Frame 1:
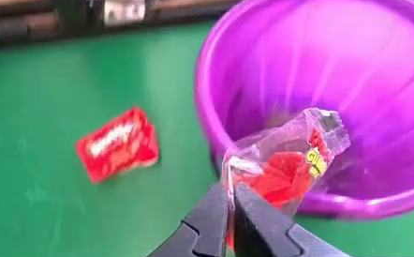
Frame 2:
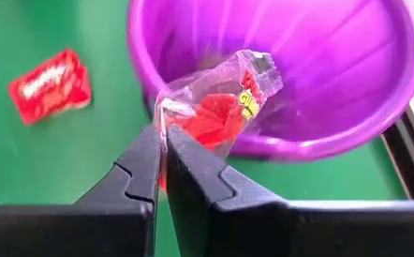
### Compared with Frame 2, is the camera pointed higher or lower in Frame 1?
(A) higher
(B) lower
A

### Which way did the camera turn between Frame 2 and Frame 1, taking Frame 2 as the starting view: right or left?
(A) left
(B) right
A

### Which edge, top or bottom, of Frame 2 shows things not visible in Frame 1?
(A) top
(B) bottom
B

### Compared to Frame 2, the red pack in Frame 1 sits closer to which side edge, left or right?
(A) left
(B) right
B

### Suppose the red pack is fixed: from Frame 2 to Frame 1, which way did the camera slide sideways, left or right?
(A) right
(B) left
B

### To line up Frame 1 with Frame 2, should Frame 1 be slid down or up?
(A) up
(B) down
A

